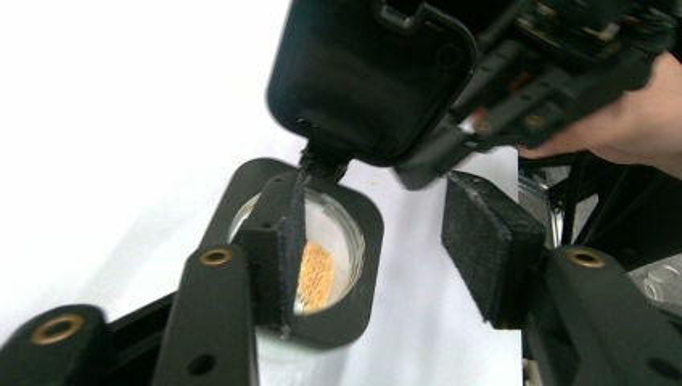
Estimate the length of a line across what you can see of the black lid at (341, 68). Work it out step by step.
Real span ≈ 7.2 cm
Endpoints: (278, 50), (453, 100)
Span in pixels = √((453 - 278)² + (100 - 50)²) = 182 px
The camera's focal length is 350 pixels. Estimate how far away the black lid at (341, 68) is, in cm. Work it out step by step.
Distance from the camera = focal length × real span / span in pixels = 350 × 7.2 / 182 = 13.8 cm
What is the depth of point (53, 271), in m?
0.18
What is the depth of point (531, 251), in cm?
7.3
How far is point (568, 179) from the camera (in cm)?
125.6
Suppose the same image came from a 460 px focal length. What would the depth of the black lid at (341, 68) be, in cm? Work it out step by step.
Distance from the camera = focal length × real span / span in pixels = 460 × 7.2 / 182 = 18.2 cm
